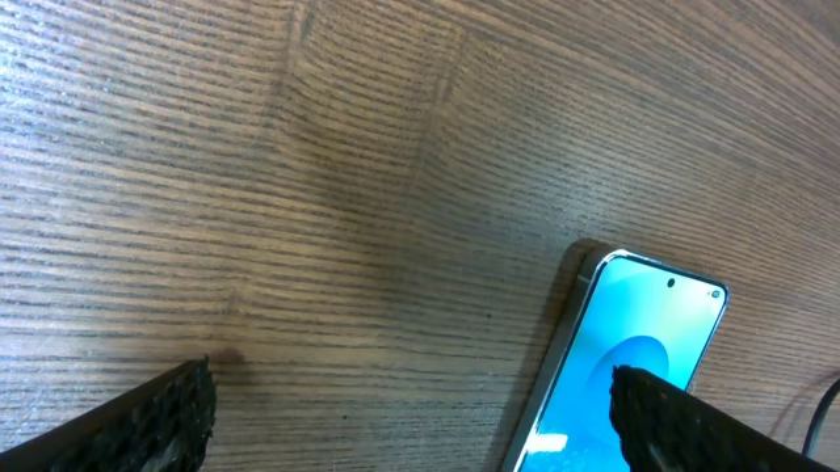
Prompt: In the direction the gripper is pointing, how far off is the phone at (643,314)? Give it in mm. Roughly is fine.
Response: 48

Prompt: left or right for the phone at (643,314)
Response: right

